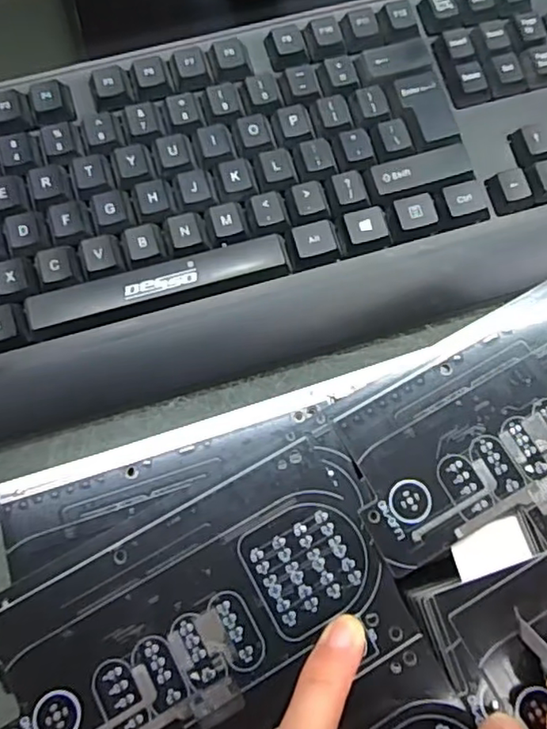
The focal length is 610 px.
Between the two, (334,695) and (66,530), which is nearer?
(334,695)

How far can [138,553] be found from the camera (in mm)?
195

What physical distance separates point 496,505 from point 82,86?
0.251 metres

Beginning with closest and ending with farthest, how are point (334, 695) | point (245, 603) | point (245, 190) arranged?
point (334, 695) < point (245, 603) < point (245, 190)

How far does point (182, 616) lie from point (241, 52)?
244 mm

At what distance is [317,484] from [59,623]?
3.50 inches

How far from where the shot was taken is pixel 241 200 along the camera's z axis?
0.272m

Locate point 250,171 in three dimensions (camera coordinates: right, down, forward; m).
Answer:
(-0.010, -0.088, 0.274)

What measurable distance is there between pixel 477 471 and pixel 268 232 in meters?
0.137

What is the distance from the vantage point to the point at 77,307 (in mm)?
263

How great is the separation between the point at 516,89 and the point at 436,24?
0.050 metres

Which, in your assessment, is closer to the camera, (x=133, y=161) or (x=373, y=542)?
(x=373, y=542)

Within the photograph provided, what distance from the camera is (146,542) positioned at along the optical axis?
7.71 inches

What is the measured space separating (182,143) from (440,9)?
0.144 metres

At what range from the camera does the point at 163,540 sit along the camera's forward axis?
196 millimetres

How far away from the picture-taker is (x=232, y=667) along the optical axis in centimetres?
18.7

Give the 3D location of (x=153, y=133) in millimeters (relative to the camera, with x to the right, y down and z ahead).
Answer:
(-54, -106, 276)

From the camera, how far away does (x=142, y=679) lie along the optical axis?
186 millimetres

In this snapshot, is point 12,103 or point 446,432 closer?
point 446,432

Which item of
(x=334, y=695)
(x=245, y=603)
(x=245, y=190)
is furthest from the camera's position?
(x=245, y=190)

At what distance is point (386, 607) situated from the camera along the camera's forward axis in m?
0.190

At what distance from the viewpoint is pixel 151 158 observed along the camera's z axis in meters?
0.274

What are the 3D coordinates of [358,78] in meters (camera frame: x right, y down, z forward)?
(0.040, -0.135, 0.282)
